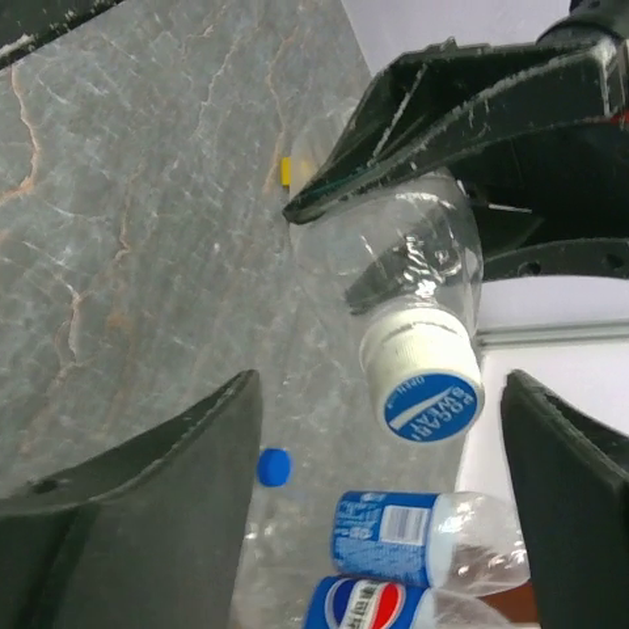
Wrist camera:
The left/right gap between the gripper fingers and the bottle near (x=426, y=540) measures 2.8 cm to the right.
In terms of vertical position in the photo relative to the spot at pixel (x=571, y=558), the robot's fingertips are further up.
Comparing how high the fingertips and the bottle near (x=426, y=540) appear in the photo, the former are higher.
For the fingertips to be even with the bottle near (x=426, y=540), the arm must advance 4.2 cm.
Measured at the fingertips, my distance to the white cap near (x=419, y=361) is 1.5 cm.
